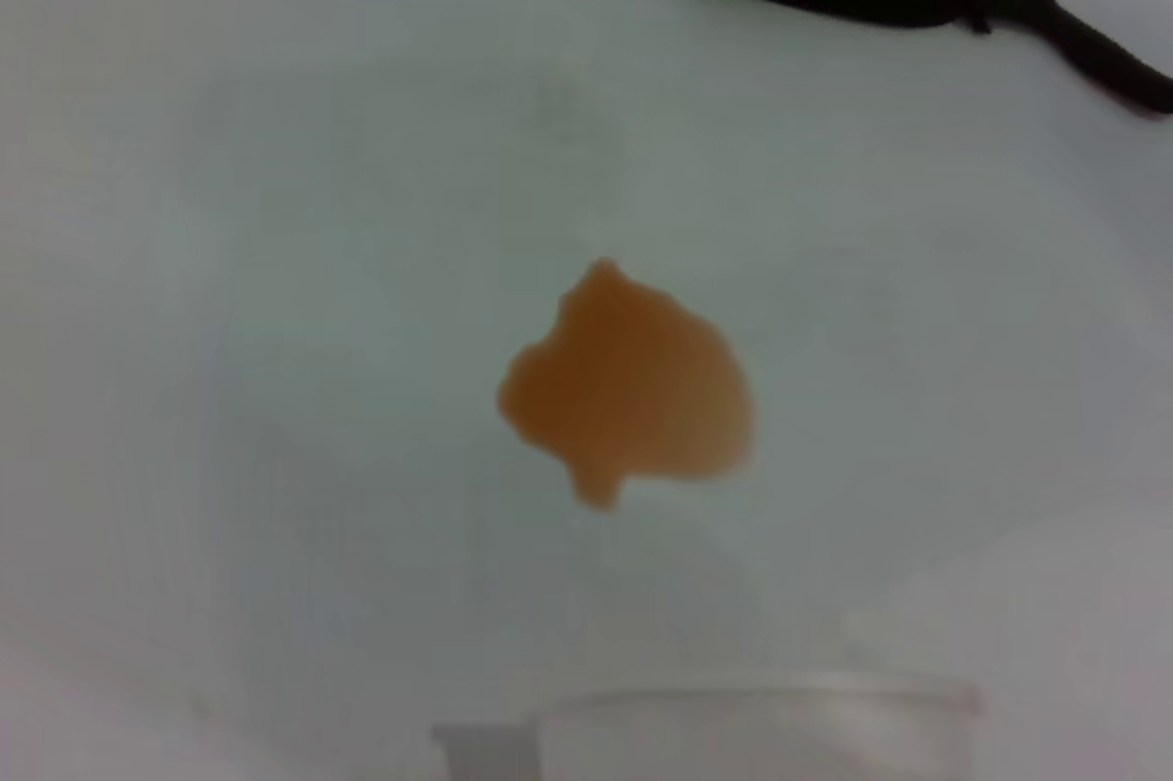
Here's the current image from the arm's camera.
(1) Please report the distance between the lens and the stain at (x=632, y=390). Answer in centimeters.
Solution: 27.7 cm
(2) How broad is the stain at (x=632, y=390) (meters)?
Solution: 0.046 m
